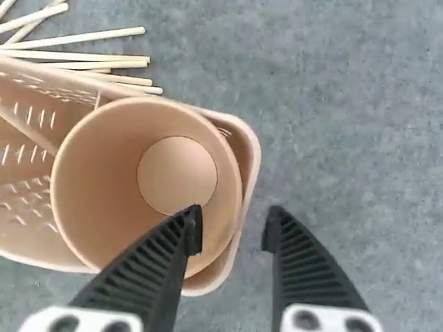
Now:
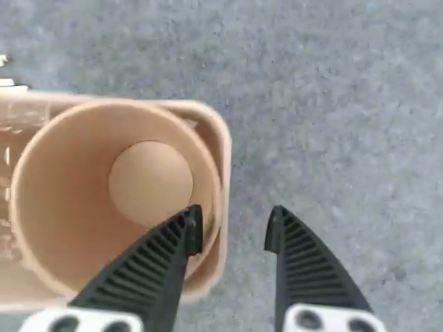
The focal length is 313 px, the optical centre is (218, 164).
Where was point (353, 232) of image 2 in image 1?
[428, 282]
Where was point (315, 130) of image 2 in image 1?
[416, 176]
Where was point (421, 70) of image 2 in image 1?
out of view
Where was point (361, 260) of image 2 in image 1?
[428, 311]
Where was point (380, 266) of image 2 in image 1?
out of view
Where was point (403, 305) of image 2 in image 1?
out of view
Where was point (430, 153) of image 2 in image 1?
out of view
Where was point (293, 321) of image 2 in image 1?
on the gripper
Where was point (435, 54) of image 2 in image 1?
out of view
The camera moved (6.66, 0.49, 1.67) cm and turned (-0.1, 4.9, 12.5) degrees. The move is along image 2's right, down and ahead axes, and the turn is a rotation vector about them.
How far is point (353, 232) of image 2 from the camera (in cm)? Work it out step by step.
In image 1: (428, 282)
Lens distortion: small
Without the rotation = (428, 282) rotated by (0.1, -4.9, -12.5) degrees = (410, 232)
Shift in x = 410 - 353 = 57 px
Pixels from centre = 410 - 218 = 192 px
Depth = (focal length * move right - pixels from centre * move ahead) / shift = (313 * 6.66 - 192 * 1.67) / 57 = (2084.58 - 320.64) / 57 = 1763.94 / 57 = 30.9 cm
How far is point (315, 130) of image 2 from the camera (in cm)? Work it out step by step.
In image 1: (416, 176)
Lens distortion: small
Without the rotation = (416, 176) rotated by (0.1, -4.9, -12.5) degrees = (379, 137)
Shift in x = 379 - 315 = 64 px
Pixels from centre = 379 - 218 = 161 px
Depth = (focal length * move right - pixels from centre * move ahead) / shift = (313 * 6.66 - 161 * 1.67) / 64 = (2084.58 - 268.87) / 64 = 1815.71 / 64 = 28.4 cm
